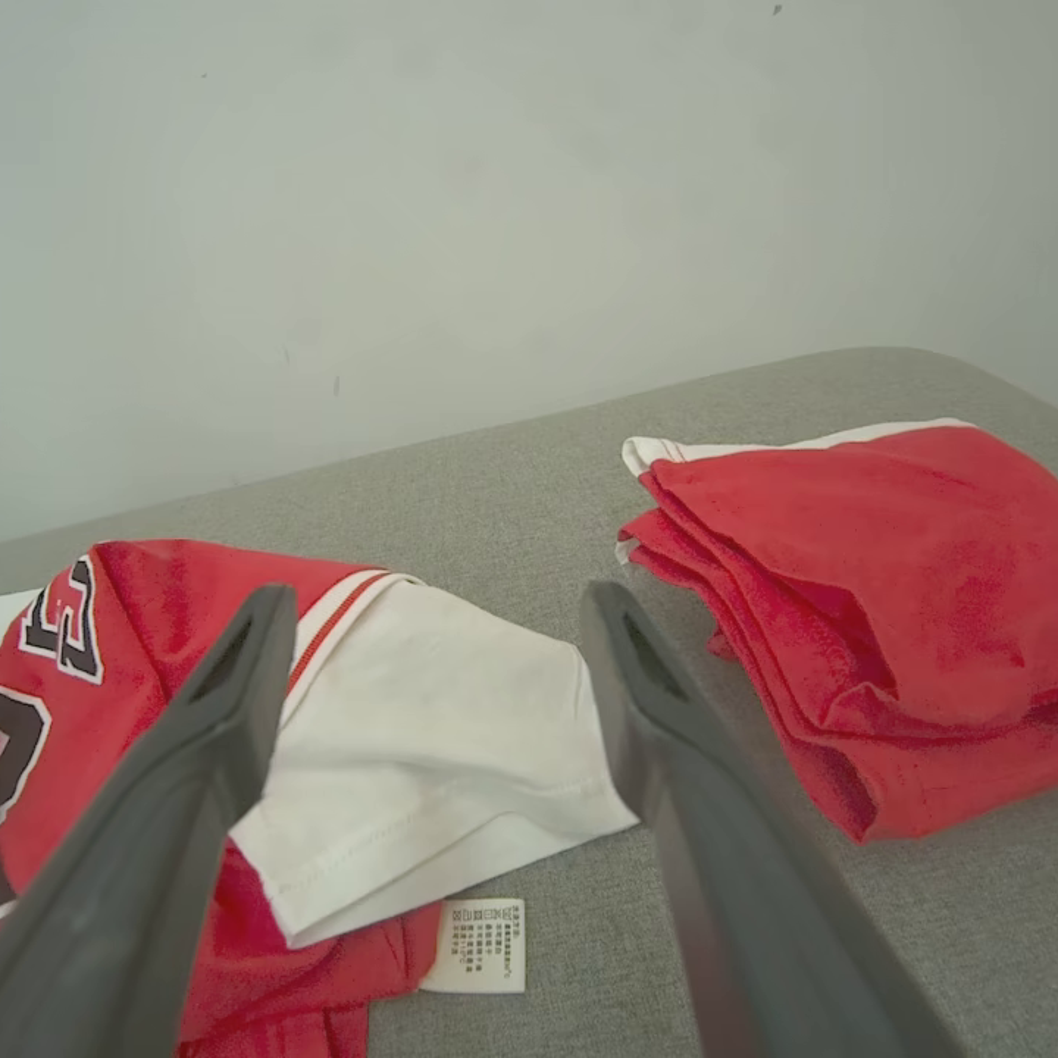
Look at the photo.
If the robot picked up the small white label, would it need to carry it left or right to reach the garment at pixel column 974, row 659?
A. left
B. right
B
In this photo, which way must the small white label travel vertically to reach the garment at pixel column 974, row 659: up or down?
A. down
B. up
B
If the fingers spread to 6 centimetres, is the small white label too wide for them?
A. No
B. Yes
A
